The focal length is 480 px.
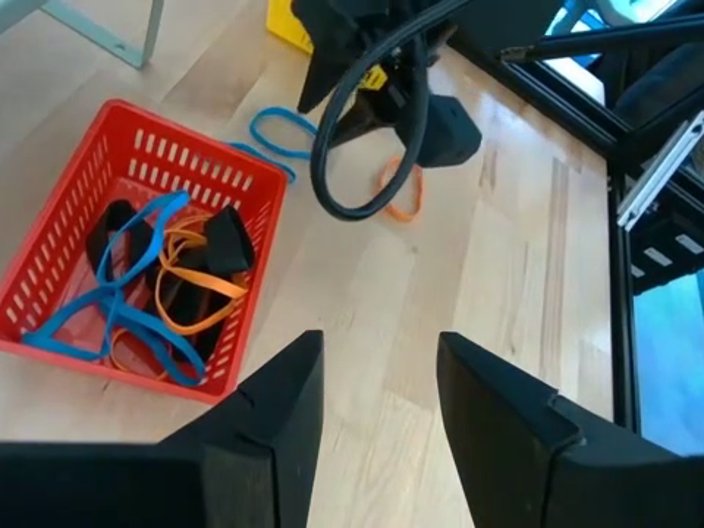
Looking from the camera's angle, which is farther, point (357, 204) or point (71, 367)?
point (357, 204)

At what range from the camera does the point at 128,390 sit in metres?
0.26

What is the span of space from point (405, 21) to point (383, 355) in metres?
0.22

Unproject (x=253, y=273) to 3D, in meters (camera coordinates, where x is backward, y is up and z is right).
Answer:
(-0.265, -0.005, -0.056)

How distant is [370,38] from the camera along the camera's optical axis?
10.00 inches

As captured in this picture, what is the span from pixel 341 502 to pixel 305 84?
295 mm

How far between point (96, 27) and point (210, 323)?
26.4 centimetres

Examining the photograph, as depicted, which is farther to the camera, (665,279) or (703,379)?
(703,379)

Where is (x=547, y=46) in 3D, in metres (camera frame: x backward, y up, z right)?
(-0.564, 0.255, 0.229)

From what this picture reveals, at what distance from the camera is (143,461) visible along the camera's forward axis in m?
0.03

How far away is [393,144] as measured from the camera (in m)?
0.46

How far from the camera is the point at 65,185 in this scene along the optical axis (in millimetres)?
235

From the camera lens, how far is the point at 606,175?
24.86 inches

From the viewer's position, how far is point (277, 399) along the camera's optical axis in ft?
0.23

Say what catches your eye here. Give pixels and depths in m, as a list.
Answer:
- red basket (131, 286): 0.275 m

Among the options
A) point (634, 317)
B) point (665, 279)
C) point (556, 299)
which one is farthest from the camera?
point (665, 279)

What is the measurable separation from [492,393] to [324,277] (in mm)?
282

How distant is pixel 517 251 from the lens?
0.47m
